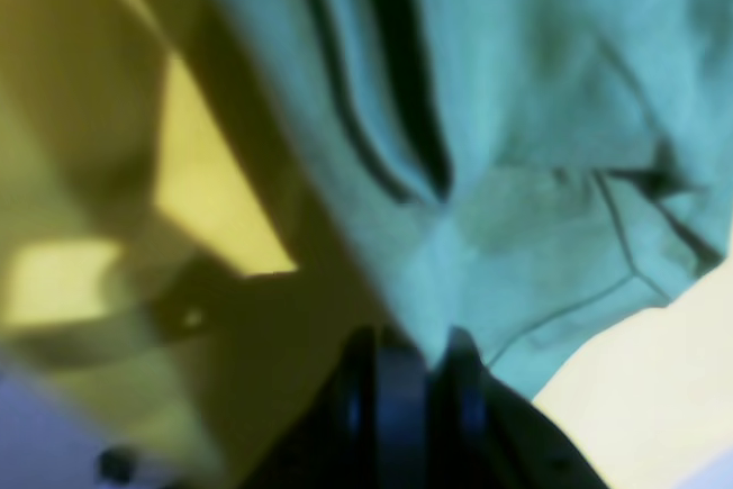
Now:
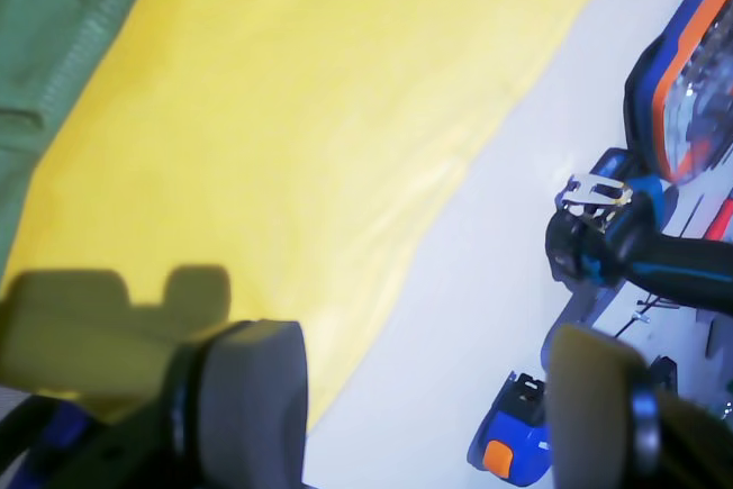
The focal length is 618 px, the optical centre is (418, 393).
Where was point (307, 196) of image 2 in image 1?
[623, 421]
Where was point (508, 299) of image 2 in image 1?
out of view
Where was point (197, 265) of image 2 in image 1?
hidden
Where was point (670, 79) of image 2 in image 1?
out of view
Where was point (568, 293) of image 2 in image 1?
out of view
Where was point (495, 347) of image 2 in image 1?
out of view
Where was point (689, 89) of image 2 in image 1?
out of view
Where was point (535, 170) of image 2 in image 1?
out of view
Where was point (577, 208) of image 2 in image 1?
out of view
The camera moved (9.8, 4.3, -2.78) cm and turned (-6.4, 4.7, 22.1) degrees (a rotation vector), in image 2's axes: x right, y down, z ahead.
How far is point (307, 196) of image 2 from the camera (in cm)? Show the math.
Same point in image 1: (623, 421)
Lens distortion: small
Corrected for the turn = (623, 421) rotated by (6.4, -4.7, -22.1) degrees = (553, 285)
Disparity in x = 553 − 307 = 246 px
Pixels from centre = 553 − 418 = 135 px
Depth = (focal length × move right − pixels from centre × move ahead) / disparity = (618 × 9.8 − 135 × (-2.78)) / 246 = (6056.4 − (-375.3)) / 246 = 6431.7 / 246 = 26.1 cm
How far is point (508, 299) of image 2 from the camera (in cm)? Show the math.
Same point in image 1: out of view, so can't triangulate
Depth by eye ≈ 43.0 cm
